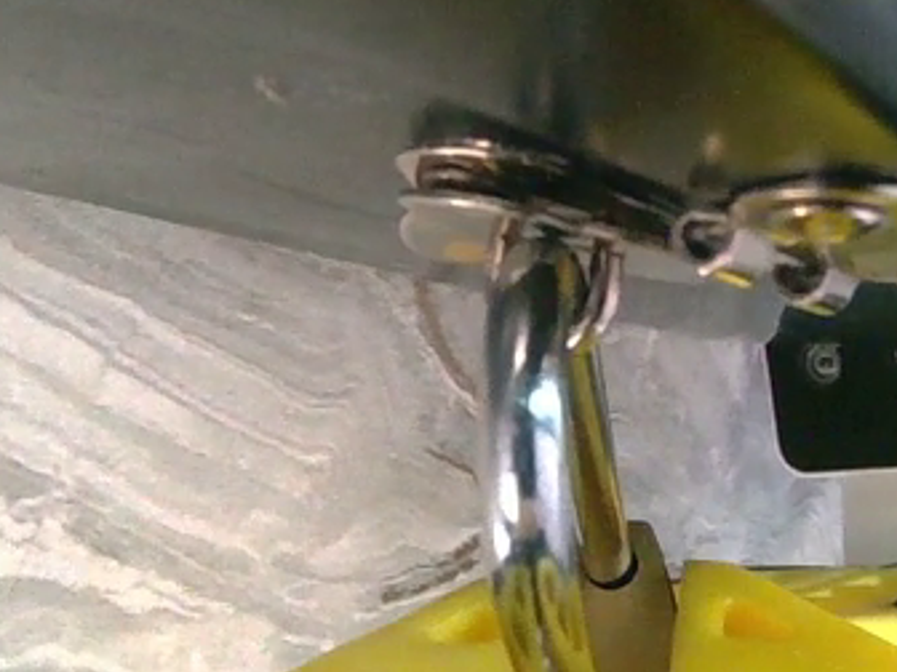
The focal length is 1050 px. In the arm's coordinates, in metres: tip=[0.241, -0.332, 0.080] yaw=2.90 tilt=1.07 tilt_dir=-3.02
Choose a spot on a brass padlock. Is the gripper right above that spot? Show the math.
Brass padlock: pixel (652, 620)
Where the gripper would land: (163, 504)
Gap right in the picture: about -0.009 m (measured in the arm's xy plane; from this camera angle, the point appears right of the landing spot)
Gap up in the picture: about 0.007 m (measured in the arm's xy plane; from this camera angle, the point appears below the landing spot)
Picture right, in the arm's axes = (cos(yaw), sin(yaw)) = (cos(2.90), sin(2.90)) = (-0.971, 0.239)
Picture up, in the arm's axes = (-sin(yaw), cos(yaw)) = (-0.239, -0.971)
Move = gap right * picture right + gap up * picture up = -0.009 * (-0.971, 0.239) + 0.007 * (-0.239, -0.971) = (0.007, -0.009) m
New position = tip + move = (0.241, -0.332) + (0.007, -0.009) = (0.248, -0.341) m
Distance to move = sqrt(0.007^2 + (-0.009)^2) = 0.011 m
Lined up (within 0.02 m)? 0.011 < 0.02, so yes
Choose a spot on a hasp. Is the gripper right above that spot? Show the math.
Hasp: pixel (719, 233)
Where the gripper would land: (163, 504)
Gap right in the picture: about -0.016 m (measured in the arm's xy plane; from this camera angle, the point appears right of the landing spot)
Gap up in the picture: about 0.038 m
Picture right, in the arm's axes = (cos(yaw), sin(yaw)) = (cos(2.90), sin(2.90)) = (-0.971, 0.239)
Picture up, in the arm's axes = (-sin(yaw), cos(yaw)) = (-0.239, -0.971)
Move = gap right * picture right + gap up * picture up = -0.016 * (-0.971, 0.239) + 0.038 * (-0.239, -0.971) = (0.006, -0.041) m
New position = tip + move = (0.241, -0.332) + (0.006, -0.041) = (0.247, -0.373) m
Distance to move = sqrt(0.006^2 + (-0.041)^2) = 0.041 m
Lined up (within 0.02 m)? 0.041 >= 0.02, so no
